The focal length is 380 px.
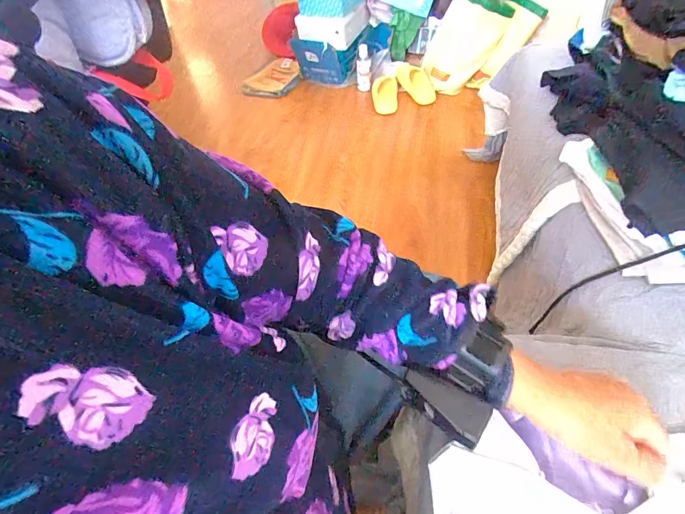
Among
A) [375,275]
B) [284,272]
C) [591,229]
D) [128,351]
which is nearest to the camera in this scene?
[128,351]

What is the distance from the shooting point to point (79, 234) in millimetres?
153

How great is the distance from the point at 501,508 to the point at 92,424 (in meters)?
0.317

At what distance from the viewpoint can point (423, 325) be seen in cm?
30.1

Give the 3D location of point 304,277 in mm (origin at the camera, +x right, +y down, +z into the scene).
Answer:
(-26, 15, 265)

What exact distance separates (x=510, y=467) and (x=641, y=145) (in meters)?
0.415

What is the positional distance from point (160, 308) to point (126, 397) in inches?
1.58

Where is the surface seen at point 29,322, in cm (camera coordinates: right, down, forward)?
(-11.1, 2.3, 13.5)

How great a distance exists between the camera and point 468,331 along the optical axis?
30.3 centimetres

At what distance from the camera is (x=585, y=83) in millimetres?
643

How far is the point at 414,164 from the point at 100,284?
4.449 feet

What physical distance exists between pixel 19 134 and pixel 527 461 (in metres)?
0.396

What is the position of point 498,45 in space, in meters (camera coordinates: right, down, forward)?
(0.616, -0.832, 1.492)

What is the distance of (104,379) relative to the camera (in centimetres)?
15.1

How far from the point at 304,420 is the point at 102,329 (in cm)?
14.7

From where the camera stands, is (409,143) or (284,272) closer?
(284,272)

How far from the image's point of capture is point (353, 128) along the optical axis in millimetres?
1579

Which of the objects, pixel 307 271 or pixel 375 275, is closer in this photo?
pixel 307 271

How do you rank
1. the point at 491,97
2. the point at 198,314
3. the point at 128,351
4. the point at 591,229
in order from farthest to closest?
the point at 491,97 > the point at 591,229 > the point at 198,314 > the point at 128,351

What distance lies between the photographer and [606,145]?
1.696 ft

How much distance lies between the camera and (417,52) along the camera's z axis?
194.7 centimetres

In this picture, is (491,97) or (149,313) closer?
(149,313)

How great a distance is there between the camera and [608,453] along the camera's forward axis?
274 mm
